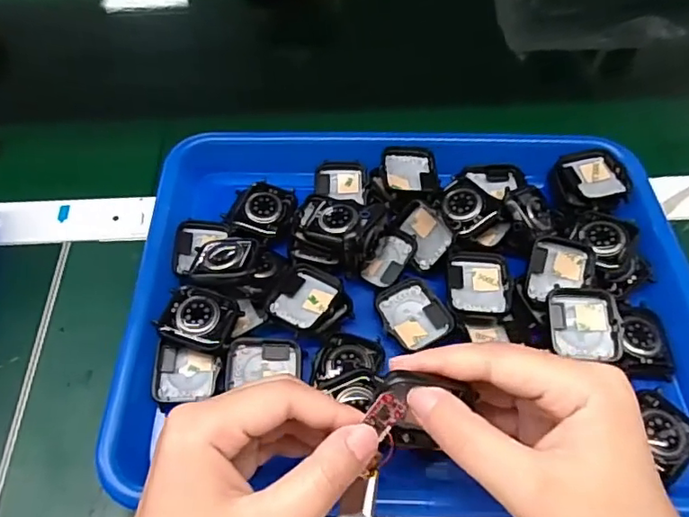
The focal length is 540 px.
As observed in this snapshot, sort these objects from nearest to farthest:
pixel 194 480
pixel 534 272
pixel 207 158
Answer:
1. pixel 194 480
2. pixel 534 272
3. pixel 207 158

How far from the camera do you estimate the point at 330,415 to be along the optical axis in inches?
8.66

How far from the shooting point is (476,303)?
0.33 metres

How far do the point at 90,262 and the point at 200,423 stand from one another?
0.22 metres

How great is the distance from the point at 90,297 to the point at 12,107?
139.2 centimetres

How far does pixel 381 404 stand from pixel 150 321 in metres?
0.15

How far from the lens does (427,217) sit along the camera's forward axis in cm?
35.5

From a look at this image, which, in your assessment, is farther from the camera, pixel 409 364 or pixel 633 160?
pixel 633 160

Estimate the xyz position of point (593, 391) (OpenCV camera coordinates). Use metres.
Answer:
(0.092, 0.049, 0.214)

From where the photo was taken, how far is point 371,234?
327 millimetres

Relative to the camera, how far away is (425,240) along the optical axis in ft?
1.17

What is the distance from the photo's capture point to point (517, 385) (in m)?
0.22

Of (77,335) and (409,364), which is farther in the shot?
(77,335)

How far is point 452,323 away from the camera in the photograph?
1.059 ft

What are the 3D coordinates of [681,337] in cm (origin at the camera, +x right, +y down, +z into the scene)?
(18.8, 4.4, 32.3)

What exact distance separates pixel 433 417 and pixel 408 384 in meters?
0.02

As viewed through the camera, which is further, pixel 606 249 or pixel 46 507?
pixel 606 249

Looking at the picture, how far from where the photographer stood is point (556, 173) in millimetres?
379

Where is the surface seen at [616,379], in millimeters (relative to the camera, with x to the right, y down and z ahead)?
(102, 46, 217)

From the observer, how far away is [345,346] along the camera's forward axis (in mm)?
311

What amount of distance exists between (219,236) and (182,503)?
19.3 centimetres

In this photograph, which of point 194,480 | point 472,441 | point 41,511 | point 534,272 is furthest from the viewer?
point 534,272

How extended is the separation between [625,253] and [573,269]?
33 mm
